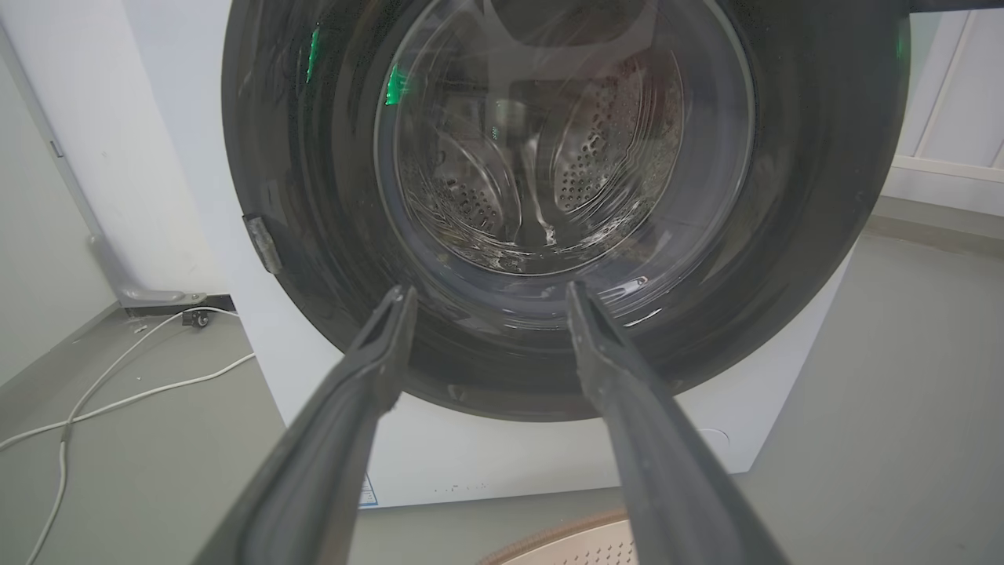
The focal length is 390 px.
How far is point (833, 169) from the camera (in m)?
0.290
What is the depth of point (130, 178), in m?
0.858
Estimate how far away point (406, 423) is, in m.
0.448
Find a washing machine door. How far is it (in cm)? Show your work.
Pixel: (816, 196)
Edges: (243, 211), (871, 211)
Apparent size = 871 - 243 = 628 px
Physical size: about 49.3 cm
Distance from the camera = focal length * physical size / apparent size = 390 * 49.3 / 628 = 30.6 cm
